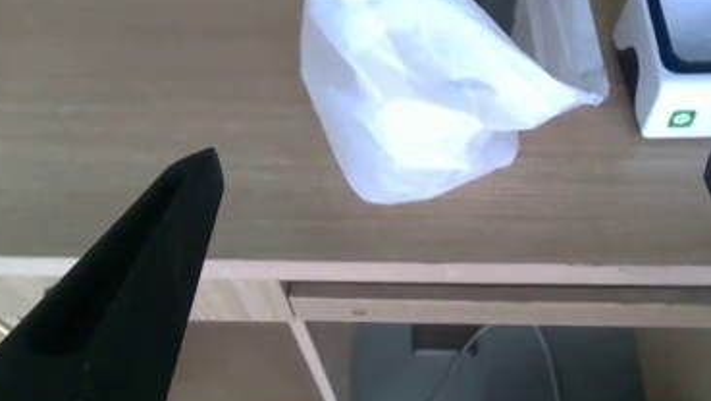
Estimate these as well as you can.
Q: how far away is the spot at pixel (584,238) from the camera in this shot
A: 16.5in
Q: Please estimate how far the spot at pixel (584,238) lies from the spot at pixel (447,228).
A: 3.6in
Q: Looking at this photo, what's the depth of the spot at pixel (447,228)?
A: 16.8in
